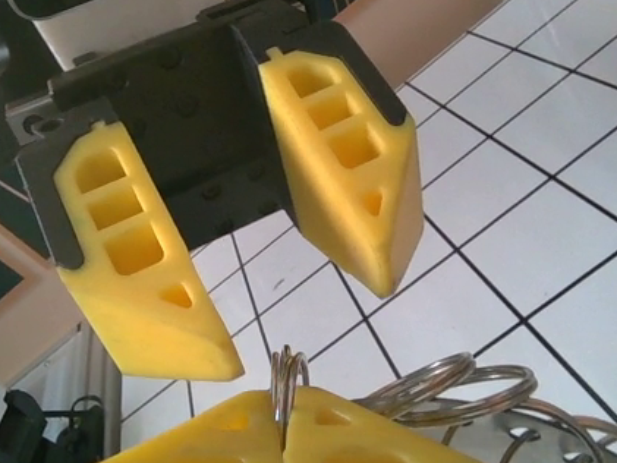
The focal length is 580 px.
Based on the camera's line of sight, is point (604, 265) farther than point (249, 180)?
Yes

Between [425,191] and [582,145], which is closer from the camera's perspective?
[582,145]

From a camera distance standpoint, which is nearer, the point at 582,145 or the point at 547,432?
the point at 547,432

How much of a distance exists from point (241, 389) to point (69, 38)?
458 mm

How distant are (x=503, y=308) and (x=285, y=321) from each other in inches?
8.75

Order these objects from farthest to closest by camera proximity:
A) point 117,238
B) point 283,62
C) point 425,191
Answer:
1. point 425,191
2. point 283,62
3. point 117,238

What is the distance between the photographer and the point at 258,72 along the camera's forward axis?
0.484ft

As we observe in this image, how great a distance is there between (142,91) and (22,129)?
0.04m

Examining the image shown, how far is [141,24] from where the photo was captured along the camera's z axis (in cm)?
15.4

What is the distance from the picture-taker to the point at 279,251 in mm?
675

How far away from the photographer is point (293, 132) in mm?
138

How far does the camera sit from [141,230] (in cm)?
12.1

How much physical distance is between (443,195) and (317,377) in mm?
211

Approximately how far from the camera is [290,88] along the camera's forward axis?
5.53 inches

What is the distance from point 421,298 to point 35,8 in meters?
0.42

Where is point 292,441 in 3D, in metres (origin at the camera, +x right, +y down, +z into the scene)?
(-0.002, 0.026, 0.074)

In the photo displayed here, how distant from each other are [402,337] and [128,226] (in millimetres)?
393

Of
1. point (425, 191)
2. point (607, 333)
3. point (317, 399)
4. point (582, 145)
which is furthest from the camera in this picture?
point (425, 191)

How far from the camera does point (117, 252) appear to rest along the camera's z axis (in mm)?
120

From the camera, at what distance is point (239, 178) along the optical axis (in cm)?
18.3

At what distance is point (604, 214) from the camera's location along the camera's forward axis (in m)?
0.45

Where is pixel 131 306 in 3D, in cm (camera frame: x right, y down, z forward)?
(-3.5, 1.5, 11.2)

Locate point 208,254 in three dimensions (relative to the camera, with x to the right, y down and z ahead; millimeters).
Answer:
(-134, 30, 770)
